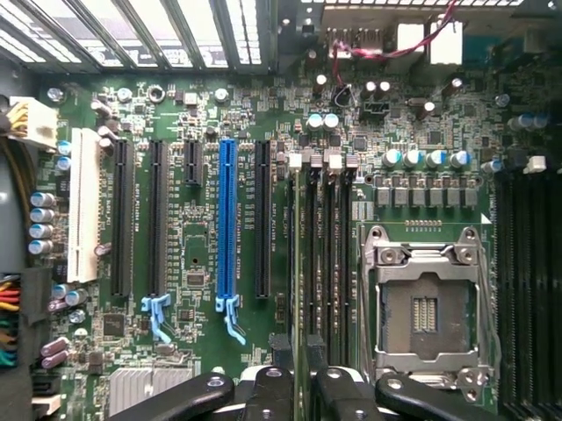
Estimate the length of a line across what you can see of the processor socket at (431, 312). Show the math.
True size ≈ 7.8 cm
Endpoints: (359, 311), (490, 314)
Apparent size = √((490 - 359)² + (314 - 311)²) = 131 px
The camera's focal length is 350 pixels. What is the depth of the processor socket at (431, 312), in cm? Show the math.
Depth = focal length · true size / apparent size = 350 · 7.8 / 131 = 20.8 cm
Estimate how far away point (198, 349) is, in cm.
20.2
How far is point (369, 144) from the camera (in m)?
0.208
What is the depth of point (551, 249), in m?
0.205
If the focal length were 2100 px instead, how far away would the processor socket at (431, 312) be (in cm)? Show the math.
Depth = focal length · true size / apparent size = 2100 · 7.8 / 131 = 125.0 cm
